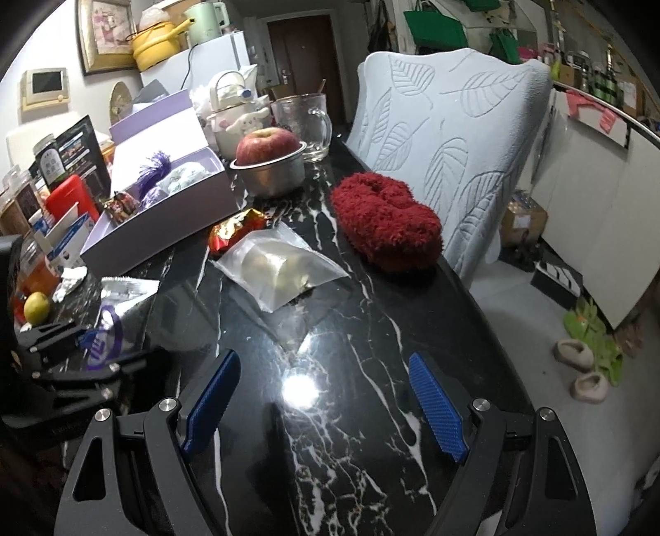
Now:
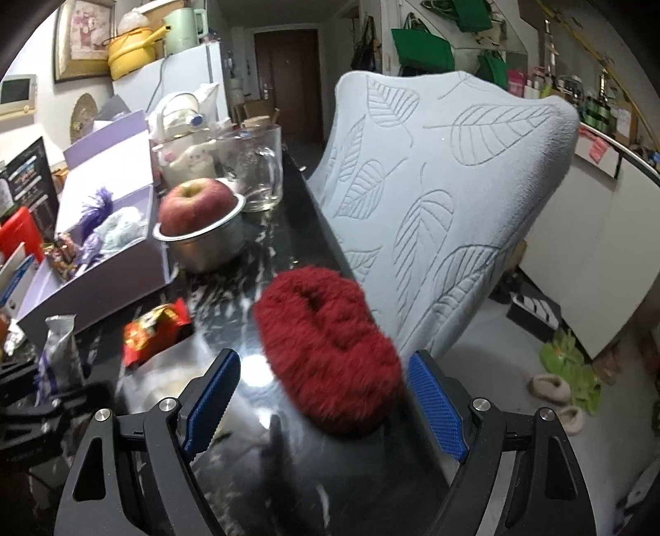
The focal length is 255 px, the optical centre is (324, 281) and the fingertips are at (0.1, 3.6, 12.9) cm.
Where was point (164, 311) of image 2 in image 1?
[251, 210]
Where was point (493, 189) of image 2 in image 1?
[495, 130]
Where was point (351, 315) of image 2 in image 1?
[402, 193]
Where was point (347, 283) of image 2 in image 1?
[396, 180]
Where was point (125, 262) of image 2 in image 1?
[198, 192]
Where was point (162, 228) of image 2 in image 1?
[239, 162]
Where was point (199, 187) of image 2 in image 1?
[269, 132]
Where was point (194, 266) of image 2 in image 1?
[266, 192]
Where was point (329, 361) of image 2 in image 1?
[392, 211]
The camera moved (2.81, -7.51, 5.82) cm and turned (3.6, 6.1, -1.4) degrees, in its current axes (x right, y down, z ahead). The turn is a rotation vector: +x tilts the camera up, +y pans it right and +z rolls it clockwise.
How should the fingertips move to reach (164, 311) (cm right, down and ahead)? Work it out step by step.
In image 1: (251, 210)
Lens distortion: too large to triangulate
Depth by eye: about 15.9 cm
Right of the camera: about -11.7 cm
Down from the camera: about 2.2 cm
From the fingertips = (right, down, depth) - fingertips = (-11.7, 2.2, 15.9) - (0.1, 3.6, 12.9) = (-11.8, -1.4, 3.0) cm
Between the fingers? no
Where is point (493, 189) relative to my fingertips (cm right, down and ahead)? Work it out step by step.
In image 1: (495, 130)
Lens distortion: too large to triangulate
Depth by eye: about 17.8 cm
Right of the camera: about 14.9 cm
Down from the camera: about -8.2 cm
From the fingertips = (right, down, depth) - fingertips = (14.9, -8.2, 17.8) - (0.1, 3.6, 12.9) = (14.8, -11.8, 4.9) cm
Between the fingers? no
